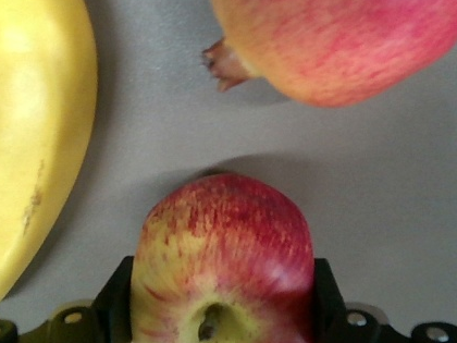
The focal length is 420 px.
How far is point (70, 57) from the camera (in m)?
0.15
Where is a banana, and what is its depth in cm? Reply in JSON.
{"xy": [32, 29], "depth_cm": 14.0}
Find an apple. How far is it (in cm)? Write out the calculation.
Pixel: (222, 301)
Opposite edges: (131, 280), (312, 280)
Size in the image = 312 - 131 = 181 px
Real size ≈ 5.8 cm
Depth = focal length × real size / size in the image = 420 × 5.8 / 181 = 13.5 cm
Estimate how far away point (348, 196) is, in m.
0.19
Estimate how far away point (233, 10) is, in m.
0.11
